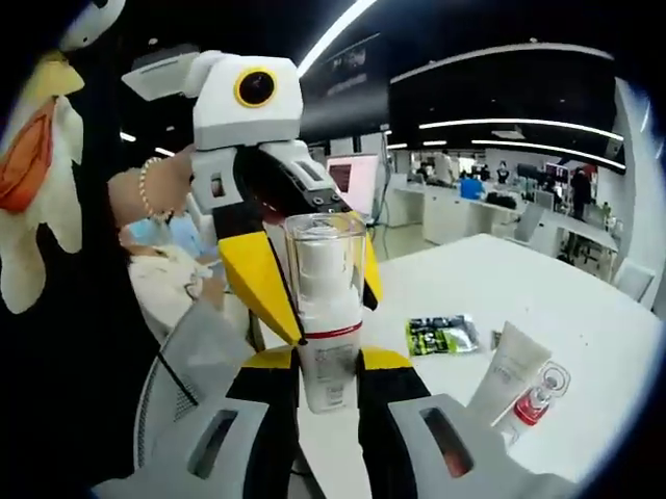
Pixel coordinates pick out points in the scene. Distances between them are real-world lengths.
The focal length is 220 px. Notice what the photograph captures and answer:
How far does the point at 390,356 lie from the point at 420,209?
416.9cm

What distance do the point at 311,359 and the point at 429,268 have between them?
0.69m

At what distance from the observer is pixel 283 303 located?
0.08 metres

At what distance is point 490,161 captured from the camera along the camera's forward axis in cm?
397.2

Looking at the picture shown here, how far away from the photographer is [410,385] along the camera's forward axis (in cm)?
6.8

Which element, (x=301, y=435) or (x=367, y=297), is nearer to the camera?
(x=367, y=297)

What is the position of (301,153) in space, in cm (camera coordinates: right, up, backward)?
(-2.0, 7.1, -14.8)

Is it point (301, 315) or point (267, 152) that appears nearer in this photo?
point (301, 315)

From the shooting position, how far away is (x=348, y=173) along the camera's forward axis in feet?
2.74

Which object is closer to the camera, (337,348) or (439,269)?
(337,348)

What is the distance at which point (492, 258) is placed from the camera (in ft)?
2.32

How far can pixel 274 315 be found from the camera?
7.7 cm

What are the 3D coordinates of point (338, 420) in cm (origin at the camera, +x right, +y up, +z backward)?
(1.4, -24.0, -24.6)

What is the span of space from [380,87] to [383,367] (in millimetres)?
674

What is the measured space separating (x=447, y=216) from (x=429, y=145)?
3307mm

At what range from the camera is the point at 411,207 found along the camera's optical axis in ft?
12.51

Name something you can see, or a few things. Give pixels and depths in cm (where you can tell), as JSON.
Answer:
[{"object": "white tube", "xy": [507, 376]}, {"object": "table", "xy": [583, 343]}, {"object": "pump bottle", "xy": [326, 312], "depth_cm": 8.0}]

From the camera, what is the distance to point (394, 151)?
5049mm
